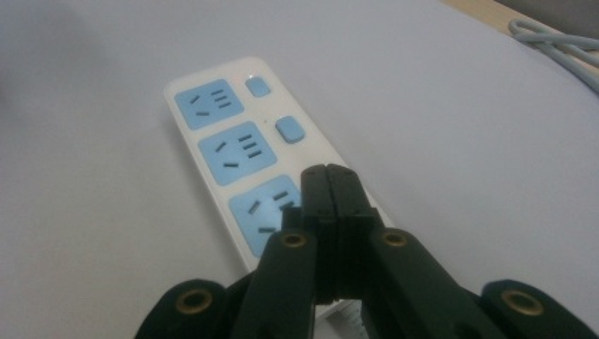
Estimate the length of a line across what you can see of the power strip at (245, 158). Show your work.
Physical size ≈ 6.9 cm
Edge pixels: (205, 179), (314, 125)
Size in pixels = √((314 − 205)² + (179 − 125)²) = 122 px
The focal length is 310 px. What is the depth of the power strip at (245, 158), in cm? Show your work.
Depth = focal length × physical size / size in pixels = 310 × 6.9 / 122 = 17.5 cm
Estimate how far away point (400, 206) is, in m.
0.19
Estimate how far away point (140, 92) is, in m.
0.23
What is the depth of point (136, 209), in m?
0.18
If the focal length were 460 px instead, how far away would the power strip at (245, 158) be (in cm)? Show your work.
Depth = focal length × physical size / size in pixels = 460 × 6.9 / 122 = 26.0 cm
